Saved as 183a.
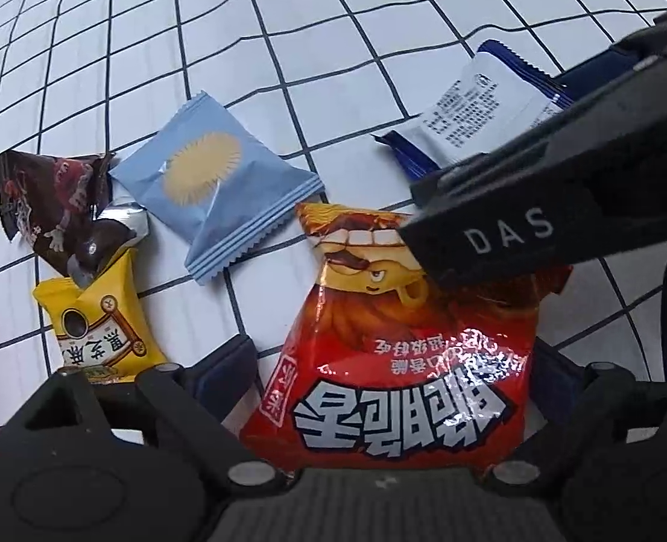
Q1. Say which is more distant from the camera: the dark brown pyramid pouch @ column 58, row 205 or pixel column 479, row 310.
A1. the dark brown pyramid pouch @ column 58, row 205

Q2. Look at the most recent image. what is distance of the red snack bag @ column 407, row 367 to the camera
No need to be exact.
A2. approximately 13 cm

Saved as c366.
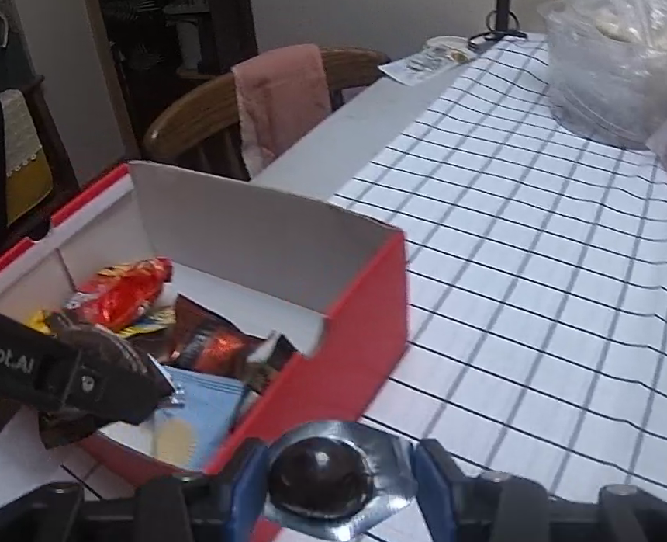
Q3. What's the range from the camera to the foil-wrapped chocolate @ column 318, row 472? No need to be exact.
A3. approximately 13 cm

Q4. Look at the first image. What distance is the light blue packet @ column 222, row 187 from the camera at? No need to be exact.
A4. approximately 16 cm

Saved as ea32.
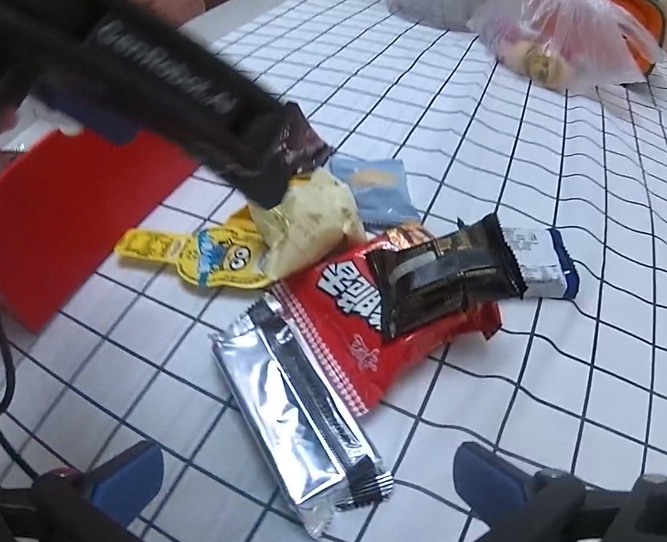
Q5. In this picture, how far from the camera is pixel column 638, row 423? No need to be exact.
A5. approximately 23 cm

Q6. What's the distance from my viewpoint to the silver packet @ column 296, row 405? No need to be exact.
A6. approximately 22 cm

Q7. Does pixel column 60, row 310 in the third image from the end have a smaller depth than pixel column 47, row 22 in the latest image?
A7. no

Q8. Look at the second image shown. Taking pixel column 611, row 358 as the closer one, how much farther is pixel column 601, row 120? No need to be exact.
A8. approximately 25 cm

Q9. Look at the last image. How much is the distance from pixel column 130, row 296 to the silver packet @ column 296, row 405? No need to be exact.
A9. approximately 14 cm

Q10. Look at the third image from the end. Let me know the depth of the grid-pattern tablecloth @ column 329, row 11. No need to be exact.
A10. approximately 21 cm

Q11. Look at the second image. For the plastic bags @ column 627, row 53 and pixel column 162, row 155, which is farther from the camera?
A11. pixel column 162, row 155

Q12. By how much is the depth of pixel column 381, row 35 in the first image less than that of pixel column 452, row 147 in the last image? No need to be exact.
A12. 19 cm

